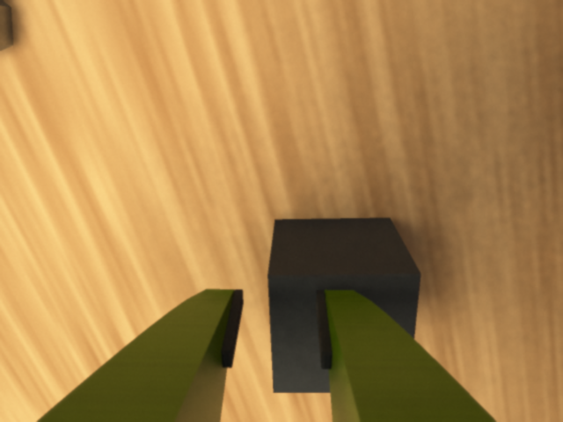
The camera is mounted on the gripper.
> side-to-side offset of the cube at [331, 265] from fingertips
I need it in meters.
The lateral shift required before the jaws line up with the cube at [331, 265] is 0.012m to the right.
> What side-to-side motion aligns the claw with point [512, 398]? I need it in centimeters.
Centering the tool tip on point [512, 398] calls for a sideways translation of 8.2cm to the right.
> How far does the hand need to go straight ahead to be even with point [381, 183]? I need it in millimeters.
Measured along the approach axis, the fingertips are short of point [381, 183] by 35mm.
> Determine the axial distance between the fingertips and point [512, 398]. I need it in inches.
In the gripper's forward direction, the gap from the tips to point [512, 398] measures 1.3in.
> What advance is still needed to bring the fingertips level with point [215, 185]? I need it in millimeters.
Projected onto the approach axis, the distance from the fingertips to point [215, 185] comes to 35mm.
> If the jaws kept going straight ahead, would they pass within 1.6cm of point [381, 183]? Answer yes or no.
No.
